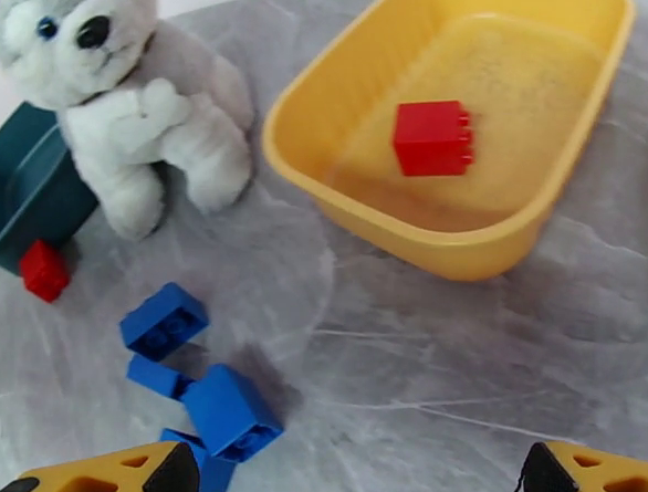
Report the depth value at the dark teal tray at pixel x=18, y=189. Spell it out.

forty-eight centimetres

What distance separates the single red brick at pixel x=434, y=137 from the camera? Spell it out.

twenty-five centimetres

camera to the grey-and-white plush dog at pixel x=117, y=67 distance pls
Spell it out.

twenty-two centimetres

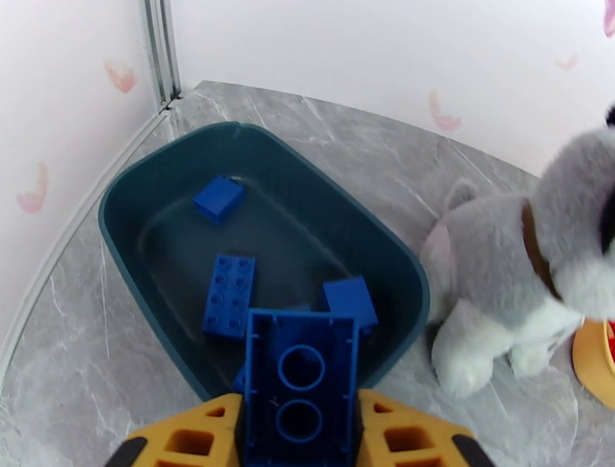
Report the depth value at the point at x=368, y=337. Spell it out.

twenty-three centimetres

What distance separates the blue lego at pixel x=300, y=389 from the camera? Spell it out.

eight centimetres

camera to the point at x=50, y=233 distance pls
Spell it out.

thirty-one centimetres

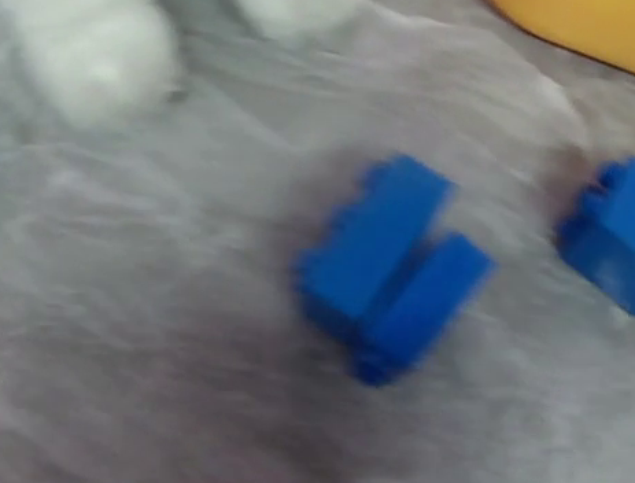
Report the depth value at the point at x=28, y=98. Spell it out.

twenty centimetres

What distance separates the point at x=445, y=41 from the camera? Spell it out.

twenty-two centimetres

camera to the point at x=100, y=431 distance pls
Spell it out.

sixteen centimetres

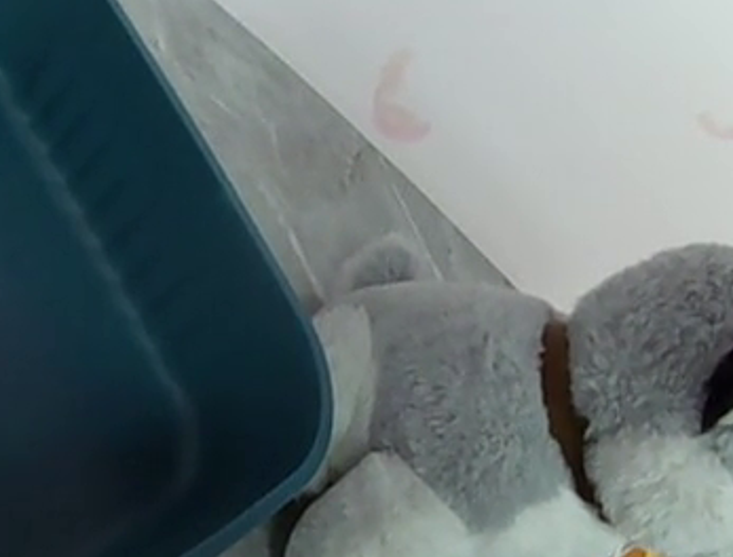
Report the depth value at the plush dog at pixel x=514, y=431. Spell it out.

twenty-nine centimetres

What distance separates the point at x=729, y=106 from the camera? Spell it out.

fifty-one centimetres

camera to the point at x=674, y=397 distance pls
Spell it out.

twenty-six centimetres

